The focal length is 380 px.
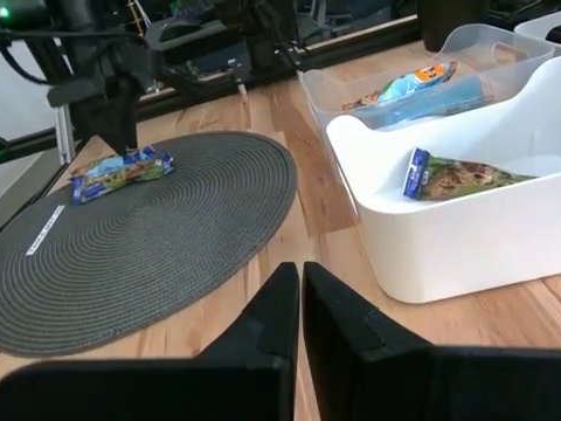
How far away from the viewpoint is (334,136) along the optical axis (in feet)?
0.96

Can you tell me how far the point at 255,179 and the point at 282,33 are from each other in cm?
38.4

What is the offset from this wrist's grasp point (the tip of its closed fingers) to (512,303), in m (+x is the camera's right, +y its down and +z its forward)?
(0.129, 0.035, 0.117)

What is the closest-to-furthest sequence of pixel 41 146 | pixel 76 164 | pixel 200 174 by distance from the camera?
pixel 200 174 < pixel 76 164 < pixel 41 146

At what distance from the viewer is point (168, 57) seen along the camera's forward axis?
105.7 cm

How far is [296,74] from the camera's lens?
2.324ft

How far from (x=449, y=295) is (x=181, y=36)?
1.03 metres

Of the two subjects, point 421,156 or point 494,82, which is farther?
point 494,82

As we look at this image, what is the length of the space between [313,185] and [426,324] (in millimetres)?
189

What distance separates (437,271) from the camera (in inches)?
8.65

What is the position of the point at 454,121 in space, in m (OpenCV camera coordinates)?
(0.140, -0.073, 0.316)

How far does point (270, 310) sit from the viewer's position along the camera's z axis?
2.91 inches

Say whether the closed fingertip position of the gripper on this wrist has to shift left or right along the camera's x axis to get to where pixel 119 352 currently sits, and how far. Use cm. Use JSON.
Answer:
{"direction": "left", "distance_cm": 11.9}

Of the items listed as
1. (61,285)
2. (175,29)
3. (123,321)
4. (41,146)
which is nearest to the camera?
(123,321)

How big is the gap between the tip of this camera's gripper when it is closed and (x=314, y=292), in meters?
0.03

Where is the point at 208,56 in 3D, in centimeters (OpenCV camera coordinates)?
(-20.4, -43.2, 105.9)

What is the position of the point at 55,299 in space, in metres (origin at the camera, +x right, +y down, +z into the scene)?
(-0.203, 0.081, 0.330)

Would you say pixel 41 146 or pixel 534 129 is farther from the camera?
pixel 41 146

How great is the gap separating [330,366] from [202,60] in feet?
3.66

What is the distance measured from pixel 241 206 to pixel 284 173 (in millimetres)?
66

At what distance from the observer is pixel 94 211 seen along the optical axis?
1.492ft

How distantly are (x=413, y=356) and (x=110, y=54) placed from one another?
0.49m

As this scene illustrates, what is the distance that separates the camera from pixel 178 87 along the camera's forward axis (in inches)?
28.04

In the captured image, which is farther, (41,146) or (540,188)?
(41,146)

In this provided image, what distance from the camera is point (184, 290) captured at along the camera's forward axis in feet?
0.98

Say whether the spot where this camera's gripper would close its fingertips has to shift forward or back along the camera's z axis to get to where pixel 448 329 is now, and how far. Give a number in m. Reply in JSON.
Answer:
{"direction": "forward", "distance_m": 0.113}

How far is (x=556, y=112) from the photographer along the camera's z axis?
0.31 metres
